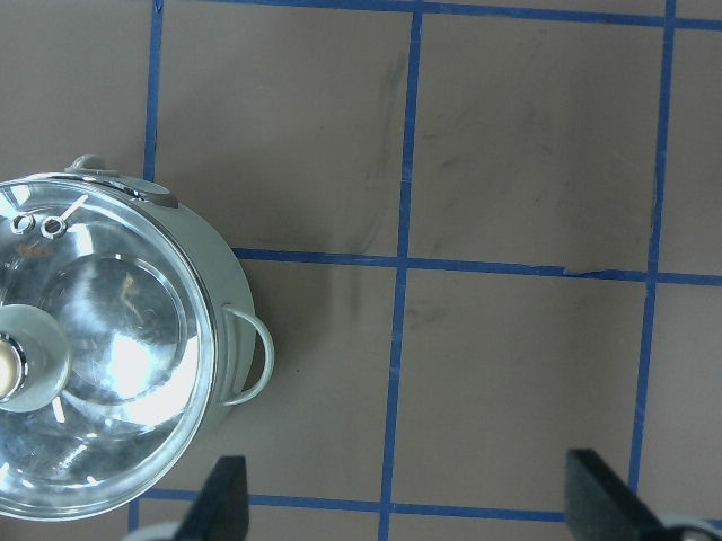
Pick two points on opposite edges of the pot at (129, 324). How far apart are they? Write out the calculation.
Physical span ~ 23.1 cm
Edges: (137, 179), (137, 495)
Span in the image = 495 - 179 = 316 px
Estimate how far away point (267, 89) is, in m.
0.484
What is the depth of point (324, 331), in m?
0.494
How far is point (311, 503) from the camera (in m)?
0.501
